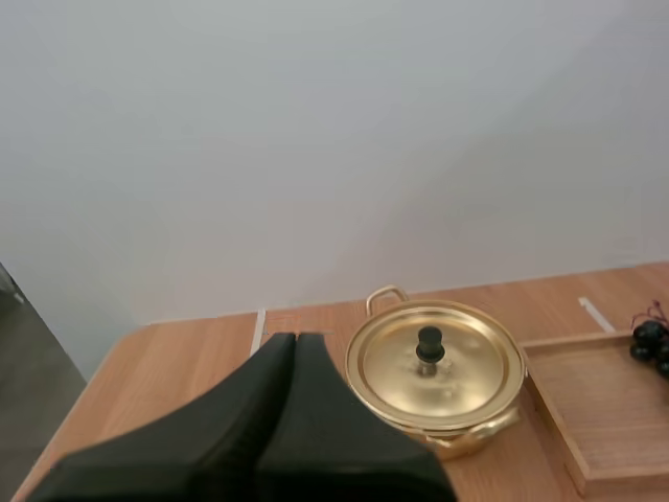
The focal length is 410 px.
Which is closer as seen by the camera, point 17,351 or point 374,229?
point 374,229

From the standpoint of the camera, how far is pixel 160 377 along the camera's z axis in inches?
21.75

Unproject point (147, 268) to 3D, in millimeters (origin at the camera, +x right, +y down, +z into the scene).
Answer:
(-275, 26, 574)

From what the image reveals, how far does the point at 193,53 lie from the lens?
44.4 cm

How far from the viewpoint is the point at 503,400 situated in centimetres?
36.8

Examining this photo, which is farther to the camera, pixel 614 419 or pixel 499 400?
pixel 614 419

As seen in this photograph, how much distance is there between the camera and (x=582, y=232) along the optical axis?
0.557 m

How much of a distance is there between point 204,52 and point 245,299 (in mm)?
329

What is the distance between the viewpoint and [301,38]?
0.440 metres

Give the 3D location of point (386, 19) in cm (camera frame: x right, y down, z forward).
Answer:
(4.8, -24.9, 43.5)

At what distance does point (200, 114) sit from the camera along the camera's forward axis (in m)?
0.477

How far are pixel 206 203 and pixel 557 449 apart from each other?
0.480 meters

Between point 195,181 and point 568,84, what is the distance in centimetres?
46.6

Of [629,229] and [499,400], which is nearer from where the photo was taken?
[499,400]

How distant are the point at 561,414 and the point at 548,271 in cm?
22.3

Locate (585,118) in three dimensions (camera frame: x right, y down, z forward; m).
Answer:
(0.297, -0.160, 0.491)

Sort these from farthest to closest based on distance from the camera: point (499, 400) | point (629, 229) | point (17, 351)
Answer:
point (17, 351)
point (629, 229)
point (499, 400)

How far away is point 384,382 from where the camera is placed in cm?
41.1

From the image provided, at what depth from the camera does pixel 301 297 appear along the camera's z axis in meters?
0.599

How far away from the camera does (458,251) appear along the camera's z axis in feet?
1.865

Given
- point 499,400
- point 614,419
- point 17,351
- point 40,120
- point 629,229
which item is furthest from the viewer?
point 17,351

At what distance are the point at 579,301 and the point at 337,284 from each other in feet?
1.093

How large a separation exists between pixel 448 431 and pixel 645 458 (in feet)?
0.637
